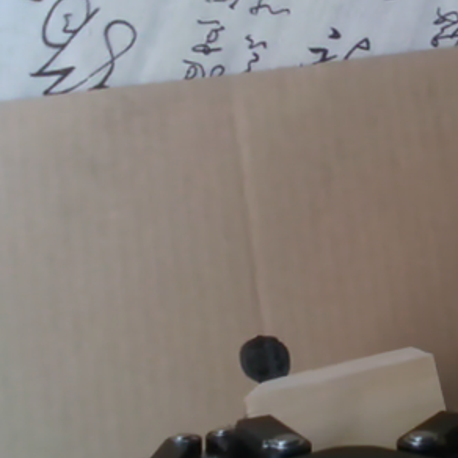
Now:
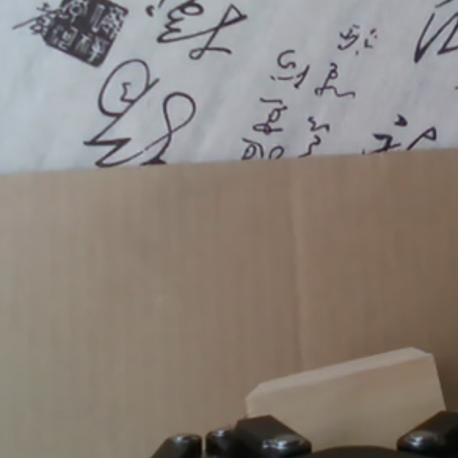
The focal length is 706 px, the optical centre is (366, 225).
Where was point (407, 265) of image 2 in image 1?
[349, 168]
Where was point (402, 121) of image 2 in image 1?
[336, 34]
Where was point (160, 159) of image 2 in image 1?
[105, 84]
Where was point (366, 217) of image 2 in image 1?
[307, 125]
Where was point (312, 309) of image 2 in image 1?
[262, 215]
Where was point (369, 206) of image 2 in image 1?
[309, 114]
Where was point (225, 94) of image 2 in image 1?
[163, 19]
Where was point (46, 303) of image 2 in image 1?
[4, 227]
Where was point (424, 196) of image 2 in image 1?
[361, 102]
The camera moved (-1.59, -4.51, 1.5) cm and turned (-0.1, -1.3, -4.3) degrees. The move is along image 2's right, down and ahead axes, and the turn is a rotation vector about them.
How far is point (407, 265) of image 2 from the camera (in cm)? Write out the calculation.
In image 1: (349, 168)
Lens distortion: small
Corrected for the turn = (349, 168) rotated by (0.1, 1.3, 4.3) degrees = (369, 166)
Shift in y = 166 − 265 = -99 px
Pixels from centre = 166 − 225 = -59 px
Depth = (focal length × move down − pixels from centre × move ahead) / shift = (706 × (-4.51) − (-59) × 1.5) / (-99) = (-3184.06 − (-88.5)) / (-99) = -3095.56 / (-99) = 31.3 cm
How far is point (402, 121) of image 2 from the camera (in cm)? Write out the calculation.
In image 1: (336, 34)
Lens distortion: small
Corrected for the turn = (336, 34) rotated by (0.1, 1.3, 4.3) degrees = (366, 32)
Shift in y = 32 − 121 = -89 px
Pixels from centre = 32 − 225 = -193 px
Depth = (focal length × move down − pixels from centre × move ahead) / shift = (706 × (-4.51) − (-193) × 1.5) / (-89) = (-3184.06 − (-289.5)) / (-89) = -2894.56 / (-89) = 32.5 cm
